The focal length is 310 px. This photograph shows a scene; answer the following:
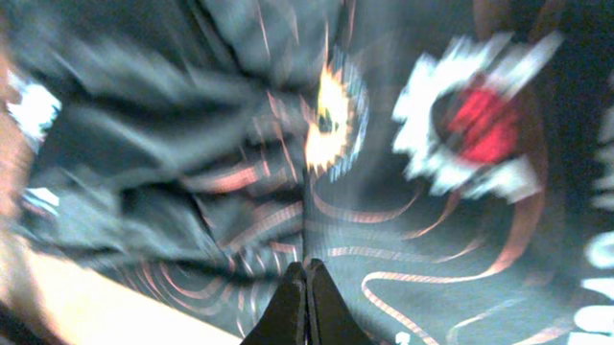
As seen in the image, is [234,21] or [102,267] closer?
[234,21]

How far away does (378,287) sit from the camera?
14.1 cm

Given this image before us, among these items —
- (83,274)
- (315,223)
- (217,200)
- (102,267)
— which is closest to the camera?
(315,223)

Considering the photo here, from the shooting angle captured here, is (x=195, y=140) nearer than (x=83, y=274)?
Yes

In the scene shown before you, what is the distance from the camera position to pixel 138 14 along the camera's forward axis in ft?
0.56

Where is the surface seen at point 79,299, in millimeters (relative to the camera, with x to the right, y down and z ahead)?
(-215, 123, 294)

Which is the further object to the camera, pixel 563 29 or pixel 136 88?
pixel 136 88

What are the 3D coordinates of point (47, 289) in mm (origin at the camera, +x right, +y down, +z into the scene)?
(-265, 123, 318)

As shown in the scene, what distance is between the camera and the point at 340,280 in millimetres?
147

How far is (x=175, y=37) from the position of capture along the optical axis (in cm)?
16.0

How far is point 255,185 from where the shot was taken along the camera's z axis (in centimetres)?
16.7

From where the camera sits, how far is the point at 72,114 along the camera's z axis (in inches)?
7.80

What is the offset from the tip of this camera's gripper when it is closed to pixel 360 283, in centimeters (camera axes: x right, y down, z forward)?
(2.6, 1.7, 4.9)

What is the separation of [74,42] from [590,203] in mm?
276

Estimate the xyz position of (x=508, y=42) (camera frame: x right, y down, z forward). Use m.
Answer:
(0.072, -0.045, 0.109)

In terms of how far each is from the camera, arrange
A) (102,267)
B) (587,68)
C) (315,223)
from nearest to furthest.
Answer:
(587,68), (315,223), (102,267)

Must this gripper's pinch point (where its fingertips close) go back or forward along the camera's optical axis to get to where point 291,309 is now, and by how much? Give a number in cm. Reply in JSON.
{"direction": "back", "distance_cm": 2.9}

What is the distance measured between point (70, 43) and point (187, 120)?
0.11 metres

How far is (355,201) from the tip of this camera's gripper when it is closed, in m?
0.05

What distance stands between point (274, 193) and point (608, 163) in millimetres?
134

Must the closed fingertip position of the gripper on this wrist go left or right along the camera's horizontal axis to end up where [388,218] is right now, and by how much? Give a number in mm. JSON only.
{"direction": "right", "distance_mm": 36}

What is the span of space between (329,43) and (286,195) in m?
0.08

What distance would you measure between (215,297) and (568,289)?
0.18 metres

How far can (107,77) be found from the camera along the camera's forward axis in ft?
0.62

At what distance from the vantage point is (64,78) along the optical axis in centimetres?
21.0

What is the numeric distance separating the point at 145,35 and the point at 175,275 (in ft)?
0.48

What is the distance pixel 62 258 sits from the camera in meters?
0.29
